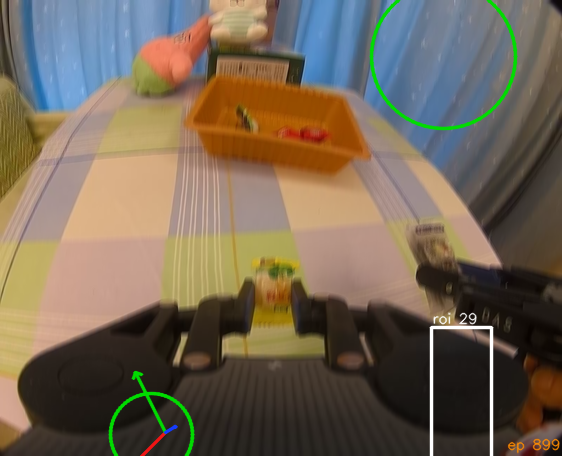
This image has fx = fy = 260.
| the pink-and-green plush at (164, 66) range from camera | 46 centimetres |
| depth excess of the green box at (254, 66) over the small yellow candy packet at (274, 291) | 33 centimetres |
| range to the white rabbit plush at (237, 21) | 42 centimetres |
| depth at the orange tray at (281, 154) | 38 centimetres |
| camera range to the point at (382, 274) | 30 centimetres |
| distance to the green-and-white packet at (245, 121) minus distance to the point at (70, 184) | 12 centimetres |
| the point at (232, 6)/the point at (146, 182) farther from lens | the point at (232, 6) |
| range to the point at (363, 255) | 31 centimetres |
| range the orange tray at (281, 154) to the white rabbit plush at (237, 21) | 32 centimetres |
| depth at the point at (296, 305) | 11 centimetres |
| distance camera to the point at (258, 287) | 15 centimetres |
